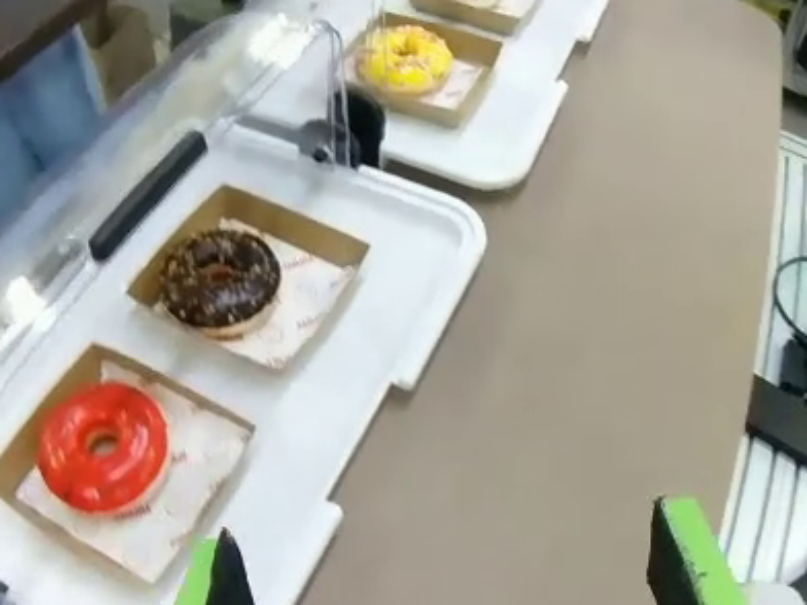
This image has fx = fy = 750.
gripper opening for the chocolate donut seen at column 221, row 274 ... 8.6 cm
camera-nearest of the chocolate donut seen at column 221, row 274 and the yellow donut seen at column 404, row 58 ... The chocolate donut
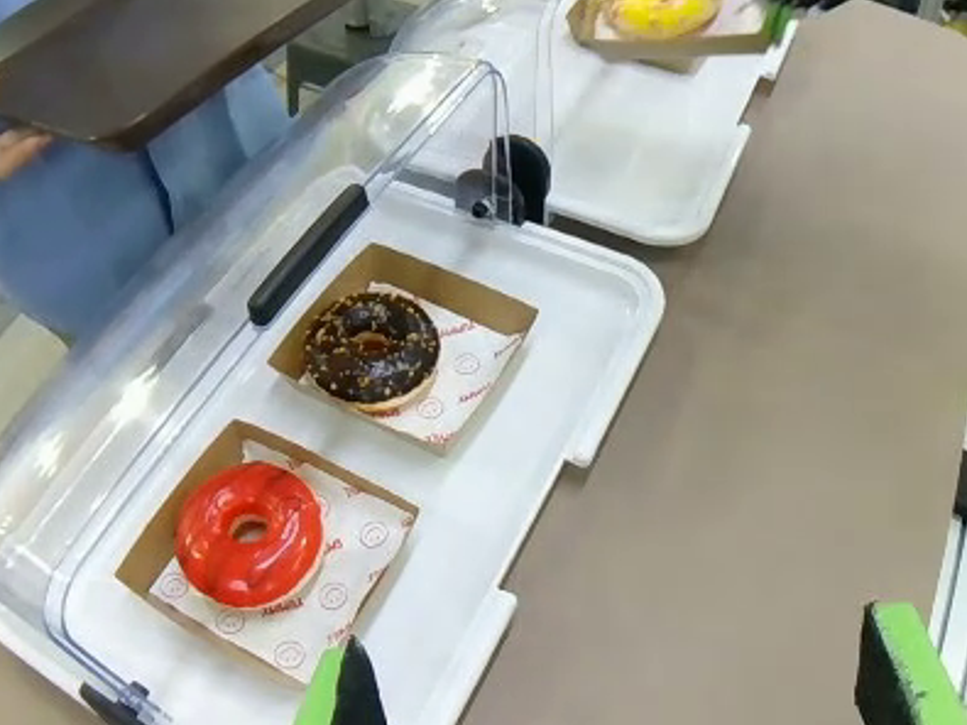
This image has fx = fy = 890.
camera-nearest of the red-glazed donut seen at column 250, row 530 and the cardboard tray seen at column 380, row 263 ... The red-glazed donut
